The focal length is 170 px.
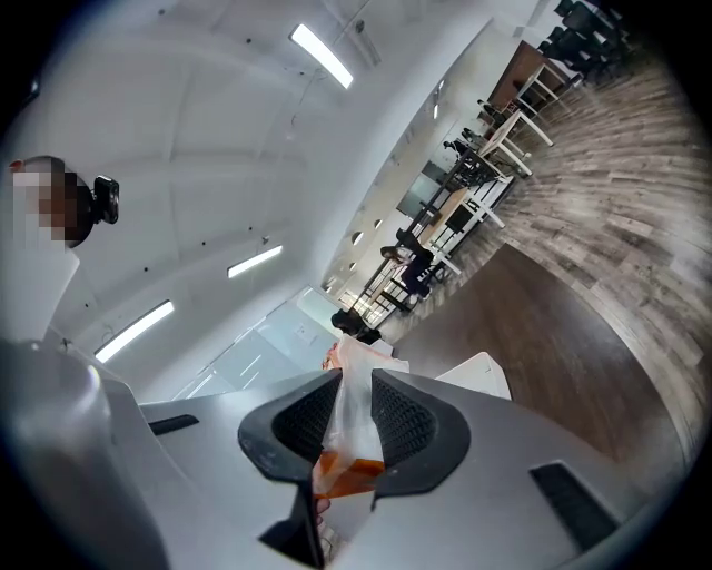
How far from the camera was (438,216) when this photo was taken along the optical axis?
7.033 feet

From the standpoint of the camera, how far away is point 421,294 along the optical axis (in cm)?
275.7

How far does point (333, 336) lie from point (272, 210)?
3108 mm

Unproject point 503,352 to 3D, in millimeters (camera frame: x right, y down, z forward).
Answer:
(293, 131, 262)

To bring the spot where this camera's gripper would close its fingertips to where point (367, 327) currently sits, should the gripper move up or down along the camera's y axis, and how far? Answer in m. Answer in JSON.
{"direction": "down", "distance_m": 0.530}

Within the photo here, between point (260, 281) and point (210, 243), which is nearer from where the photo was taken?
point (210, 243)

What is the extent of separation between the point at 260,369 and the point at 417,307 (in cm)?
302.5

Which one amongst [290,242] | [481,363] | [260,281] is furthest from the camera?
[290,242]

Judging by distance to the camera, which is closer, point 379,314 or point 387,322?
point 387,322

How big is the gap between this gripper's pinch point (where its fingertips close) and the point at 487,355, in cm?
27.7

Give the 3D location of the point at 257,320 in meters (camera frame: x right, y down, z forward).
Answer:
(-2.076, 0.686, 3.160)

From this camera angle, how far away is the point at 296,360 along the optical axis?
3.009m

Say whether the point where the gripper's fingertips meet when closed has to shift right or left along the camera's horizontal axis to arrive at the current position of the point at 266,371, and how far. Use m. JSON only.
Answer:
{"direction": "left", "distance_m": 1.613}

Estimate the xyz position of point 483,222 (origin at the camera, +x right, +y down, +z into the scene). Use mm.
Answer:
(2191, -1132, 2415)

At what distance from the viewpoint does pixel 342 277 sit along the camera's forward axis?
19.925ft

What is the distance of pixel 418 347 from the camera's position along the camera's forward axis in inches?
23.54

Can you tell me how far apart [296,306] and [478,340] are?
12.959 feet

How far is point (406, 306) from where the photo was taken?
10.350 ft

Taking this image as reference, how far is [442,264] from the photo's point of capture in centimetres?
299.6

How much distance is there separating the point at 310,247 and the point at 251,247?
4.917ft

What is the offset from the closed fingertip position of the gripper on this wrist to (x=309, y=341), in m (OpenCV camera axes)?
(-1.011, 1.106, 3.321)

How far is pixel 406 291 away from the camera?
3240mm

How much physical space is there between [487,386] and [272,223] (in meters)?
4.153

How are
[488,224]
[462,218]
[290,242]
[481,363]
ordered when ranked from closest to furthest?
[481,363], [488,224], [462,218], [290,242]

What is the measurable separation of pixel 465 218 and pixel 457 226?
240 mm

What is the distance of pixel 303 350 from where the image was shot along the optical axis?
3222 millimetres

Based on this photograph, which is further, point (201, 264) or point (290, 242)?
point (290, 242)
